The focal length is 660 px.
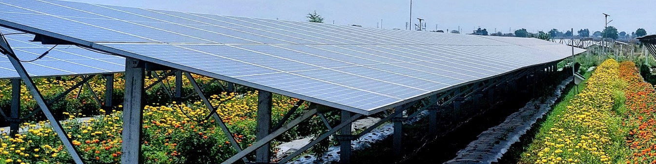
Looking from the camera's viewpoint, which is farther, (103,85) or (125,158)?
(103,85)

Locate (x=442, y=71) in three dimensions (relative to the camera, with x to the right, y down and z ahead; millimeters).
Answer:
(1890, -174, 10845)

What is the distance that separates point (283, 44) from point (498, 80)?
11.7 m

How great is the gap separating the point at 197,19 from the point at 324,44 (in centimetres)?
246

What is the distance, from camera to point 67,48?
48.2 ft

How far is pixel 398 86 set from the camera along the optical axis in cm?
781

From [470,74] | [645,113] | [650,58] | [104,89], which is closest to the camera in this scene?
[470,74]

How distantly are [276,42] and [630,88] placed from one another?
53.9ft

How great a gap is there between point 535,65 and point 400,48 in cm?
511

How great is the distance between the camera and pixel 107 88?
1472 cm

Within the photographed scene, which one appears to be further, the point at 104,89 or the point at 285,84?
the point at 104,89

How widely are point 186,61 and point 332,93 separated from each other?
1415 millimetres

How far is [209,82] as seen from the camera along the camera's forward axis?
20301 mm

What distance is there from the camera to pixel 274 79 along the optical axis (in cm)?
652

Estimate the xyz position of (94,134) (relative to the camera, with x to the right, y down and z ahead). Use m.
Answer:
(-3.44, 0.78, 10.08)

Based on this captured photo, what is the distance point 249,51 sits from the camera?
29.4 feet

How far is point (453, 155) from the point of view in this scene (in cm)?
1195

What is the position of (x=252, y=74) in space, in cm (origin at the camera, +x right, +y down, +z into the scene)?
(-73, -7, 655)

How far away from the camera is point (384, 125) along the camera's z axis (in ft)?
53.0

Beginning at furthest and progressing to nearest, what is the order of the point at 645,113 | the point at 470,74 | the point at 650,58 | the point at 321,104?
the point at 650,58 → the point at 645,113 → the point at 470,74 → the point at 321,104

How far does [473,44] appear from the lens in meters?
25.4

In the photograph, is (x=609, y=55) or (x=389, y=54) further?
(x=609, y=55)

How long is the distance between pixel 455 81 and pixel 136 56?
4934 mm
